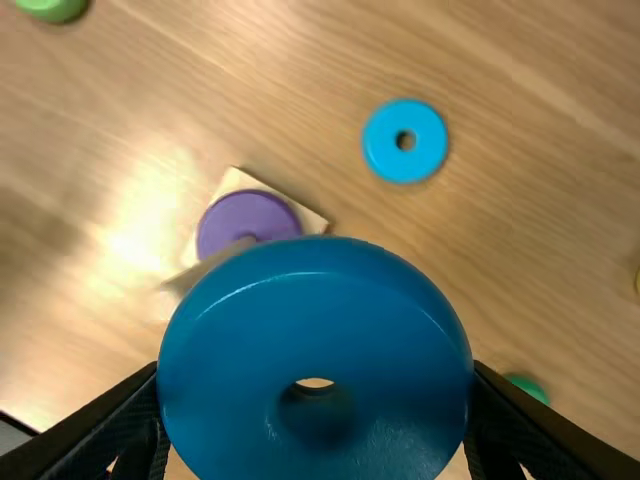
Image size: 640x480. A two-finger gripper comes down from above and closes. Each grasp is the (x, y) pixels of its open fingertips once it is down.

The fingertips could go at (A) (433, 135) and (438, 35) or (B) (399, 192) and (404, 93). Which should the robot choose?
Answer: B

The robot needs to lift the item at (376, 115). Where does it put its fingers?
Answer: [[373, 95], [428, 190]]

